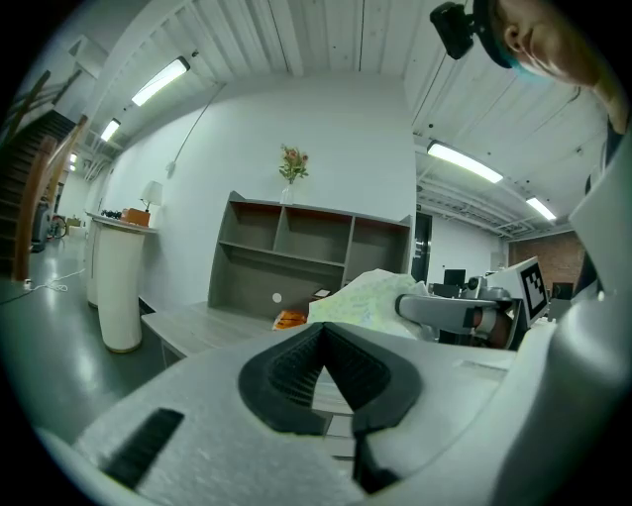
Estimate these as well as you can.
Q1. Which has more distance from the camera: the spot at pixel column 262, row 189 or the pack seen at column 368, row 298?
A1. spot at pixel column 262, row 189

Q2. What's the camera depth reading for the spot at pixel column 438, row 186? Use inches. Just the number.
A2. 83.6

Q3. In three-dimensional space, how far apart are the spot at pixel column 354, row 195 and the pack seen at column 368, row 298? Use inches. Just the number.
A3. 27.3

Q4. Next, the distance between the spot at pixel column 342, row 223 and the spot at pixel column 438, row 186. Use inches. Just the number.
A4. 107.7

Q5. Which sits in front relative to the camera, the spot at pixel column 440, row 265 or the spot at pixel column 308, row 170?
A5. spot at pixel column 308, row 170

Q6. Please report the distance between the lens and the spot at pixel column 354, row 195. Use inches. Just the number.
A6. 28.8

